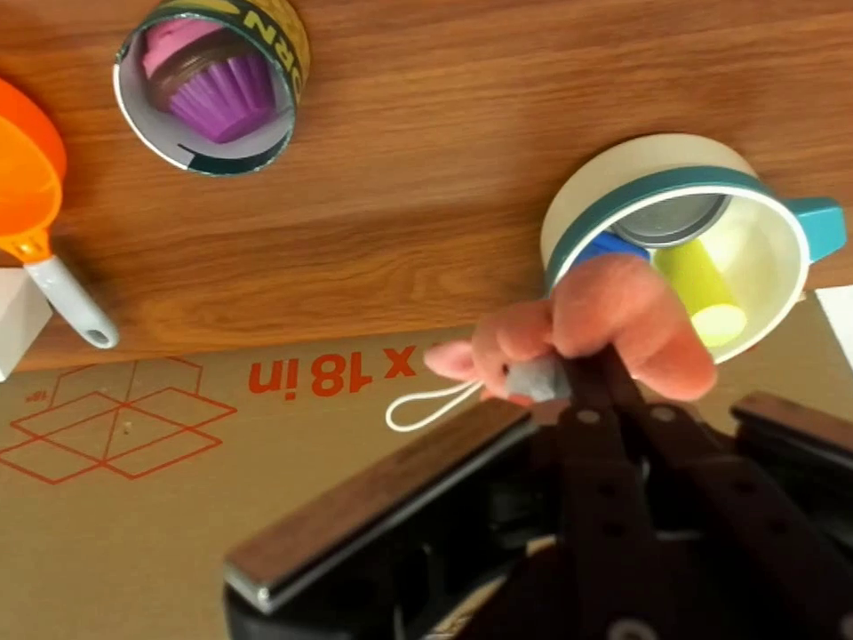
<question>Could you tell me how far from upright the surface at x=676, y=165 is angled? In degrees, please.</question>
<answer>7</answer>
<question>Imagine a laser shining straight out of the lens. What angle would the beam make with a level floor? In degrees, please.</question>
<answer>47</answer>
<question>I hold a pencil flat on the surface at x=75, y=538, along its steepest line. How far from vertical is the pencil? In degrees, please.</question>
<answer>12</answer>
